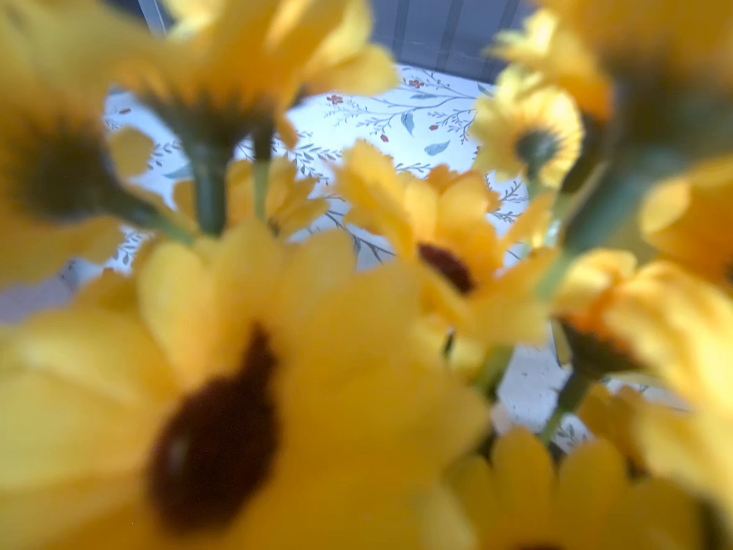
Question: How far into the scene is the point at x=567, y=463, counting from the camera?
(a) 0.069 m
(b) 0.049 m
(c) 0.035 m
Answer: a

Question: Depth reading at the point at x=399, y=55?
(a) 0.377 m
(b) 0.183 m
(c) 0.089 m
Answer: a

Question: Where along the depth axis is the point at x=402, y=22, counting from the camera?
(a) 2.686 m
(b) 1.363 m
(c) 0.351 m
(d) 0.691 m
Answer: c

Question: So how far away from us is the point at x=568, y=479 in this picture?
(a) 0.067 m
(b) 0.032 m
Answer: a

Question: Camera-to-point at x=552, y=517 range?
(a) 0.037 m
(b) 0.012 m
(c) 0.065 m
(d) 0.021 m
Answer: c

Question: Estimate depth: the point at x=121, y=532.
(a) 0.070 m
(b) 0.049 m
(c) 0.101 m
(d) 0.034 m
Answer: b

